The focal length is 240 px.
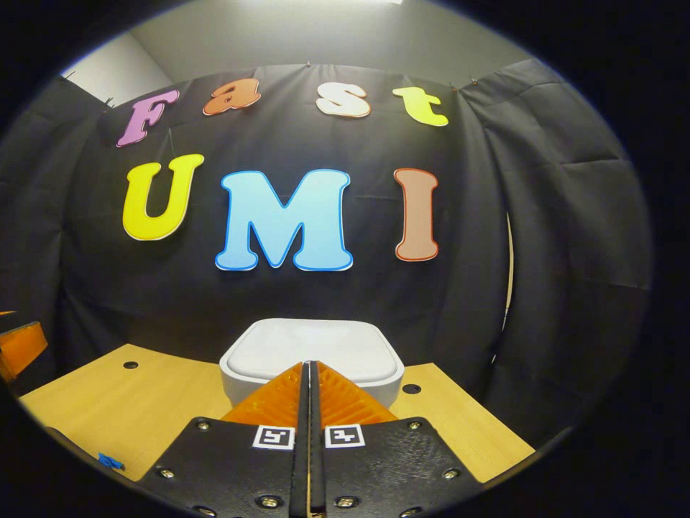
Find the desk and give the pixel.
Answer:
(134, 411)

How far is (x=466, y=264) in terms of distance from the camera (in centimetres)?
62.0

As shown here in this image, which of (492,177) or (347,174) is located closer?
(347,174)

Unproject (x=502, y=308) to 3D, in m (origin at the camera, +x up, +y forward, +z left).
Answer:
(-0.175, 0.611, -0.539)

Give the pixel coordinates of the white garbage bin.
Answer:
(311,350)

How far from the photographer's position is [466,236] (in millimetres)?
617

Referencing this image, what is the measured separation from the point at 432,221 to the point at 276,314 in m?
0.49

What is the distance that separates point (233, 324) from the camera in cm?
49.0

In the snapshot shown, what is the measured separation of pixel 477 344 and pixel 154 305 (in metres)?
1.00

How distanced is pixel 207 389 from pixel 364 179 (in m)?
0.70

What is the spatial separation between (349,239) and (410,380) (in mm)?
488

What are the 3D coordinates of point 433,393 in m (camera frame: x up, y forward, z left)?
(-0.408, 0.490, -0.261)

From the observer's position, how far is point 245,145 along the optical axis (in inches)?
19.15

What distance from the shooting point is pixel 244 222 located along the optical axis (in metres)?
0.47

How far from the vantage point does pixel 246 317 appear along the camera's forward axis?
1.622ft

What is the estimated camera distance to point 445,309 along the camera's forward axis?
2.043 ft

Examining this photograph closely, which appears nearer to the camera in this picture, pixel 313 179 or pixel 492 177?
pixel 313 179

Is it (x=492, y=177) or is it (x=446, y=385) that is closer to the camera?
(x=446, y=385)

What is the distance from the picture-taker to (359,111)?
55.0 centimetres
